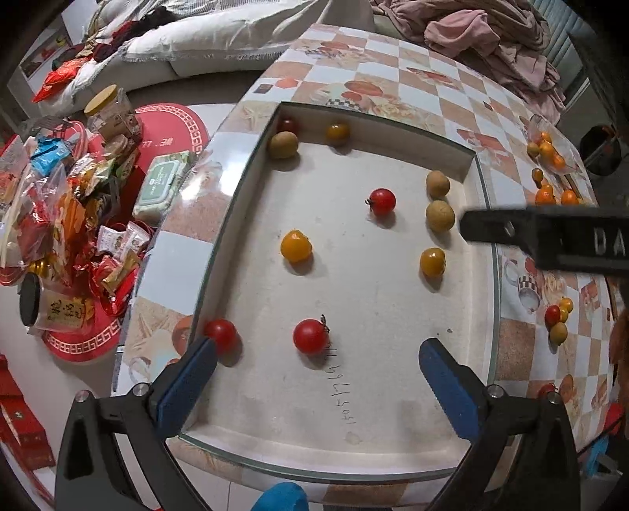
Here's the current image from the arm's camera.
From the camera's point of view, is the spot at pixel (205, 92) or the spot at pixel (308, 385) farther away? The farther one is the spot at pixel (205, 92).
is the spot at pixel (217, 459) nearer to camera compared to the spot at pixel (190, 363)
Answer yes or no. no
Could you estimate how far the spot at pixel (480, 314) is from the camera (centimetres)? Its depth is about 16.4 cm.
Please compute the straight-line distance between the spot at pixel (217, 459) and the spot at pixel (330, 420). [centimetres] Just about 9.6 cm.
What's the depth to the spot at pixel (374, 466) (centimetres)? It's roughly 12.1 cm from the lens.
